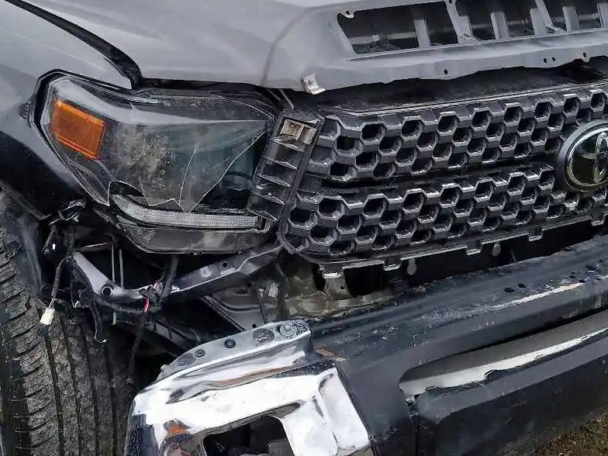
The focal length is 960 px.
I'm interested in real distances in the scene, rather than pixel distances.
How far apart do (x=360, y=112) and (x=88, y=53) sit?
1.85ft

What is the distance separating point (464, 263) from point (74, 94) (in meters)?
0.93

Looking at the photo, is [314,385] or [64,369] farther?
[64,369]

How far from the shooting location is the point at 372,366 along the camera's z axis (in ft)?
5.81

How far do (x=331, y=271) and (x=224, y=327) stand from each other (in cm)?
26

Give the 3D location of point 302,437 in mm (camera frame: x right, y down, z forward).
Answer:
(-4, 365, 1709)

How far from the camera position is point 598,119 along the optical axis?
211 cm

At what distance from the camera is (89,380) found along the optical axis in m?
2.08

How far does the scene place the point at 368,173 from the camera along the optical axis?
1805 millimetres

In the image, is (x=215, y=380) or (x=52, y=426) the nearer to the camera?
(x=215, y=380)

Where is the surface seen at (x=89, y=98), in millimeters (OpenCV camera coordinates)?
(-415, -251, 1818)

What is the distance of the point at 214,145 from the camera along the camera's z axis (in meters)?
1.79

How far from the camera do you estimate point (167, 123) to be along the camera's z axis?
1761 millimetres

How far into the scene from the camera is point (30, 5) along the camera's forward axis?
2.13m

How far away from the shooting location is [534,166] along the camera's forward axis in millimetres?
2052

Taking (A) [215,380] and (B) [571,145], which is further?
(B) [571,145]

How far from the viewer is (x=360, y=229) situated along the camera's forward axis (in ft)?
6.02

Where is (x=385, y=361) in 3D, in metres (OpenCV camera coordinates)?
(0.15, 0.24, 1.79)

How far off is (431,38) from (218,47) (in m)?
0.44

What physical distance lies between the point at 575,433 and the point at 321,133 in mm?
1739

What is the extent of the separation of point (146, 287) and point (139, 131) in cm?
31
